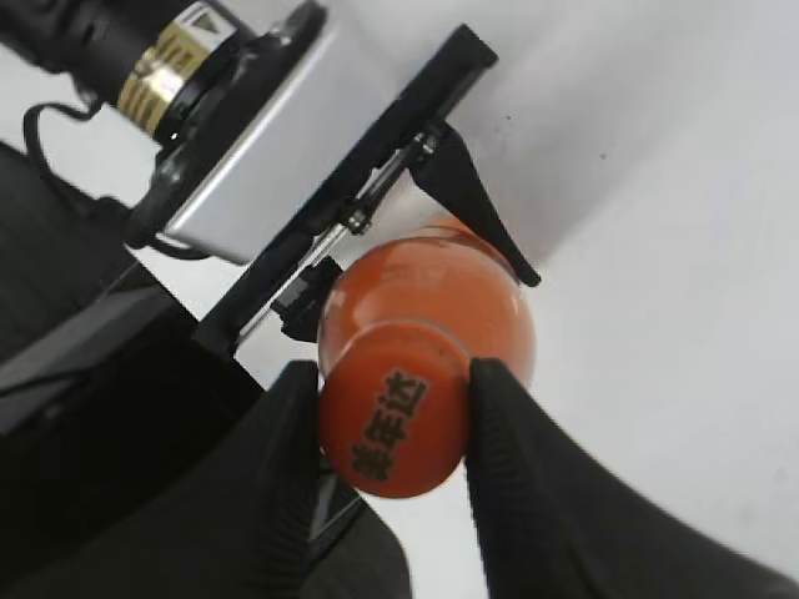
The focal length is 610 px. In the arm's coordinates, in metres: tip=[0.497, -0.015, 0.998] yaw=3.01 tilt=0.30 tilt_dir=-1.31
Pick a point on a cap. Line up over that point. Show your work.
Cap: pixel (388, 427)
Where the gripper would land: (396, 405)
Offset right in the picture ≈ -0.001 m
Offset up in the picture ≈ -0.001 m
Picture right, in the arm's axes = (cos(yaw), sin(yaw)) = (cos(3.01), sin(3.01)) = (-0.991, 0.131)
Picture up, in the arm's axes = (-sin(yaw), cos(yaw)) = (-0.131, -0.991)
Move = offset right × picture right + offset up × picture up = -0.001 × (-0.991, 0.131) + (-0.001) × (-0.131, -0.991) = (0.001, 0.001) m
Target = tip + move = (0.497, -0.015) + (0.001, 0.001) = (0.498, -0.014) m
Distance to move = √(0.001² + 0.001²) = 0.001 m
Lined up to begin with (within 0.02 m)? 0.001 < 0.02, so yes
